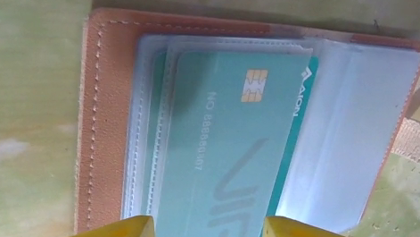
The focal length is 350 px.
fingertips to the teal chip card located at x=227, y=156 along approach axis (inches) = 1.0
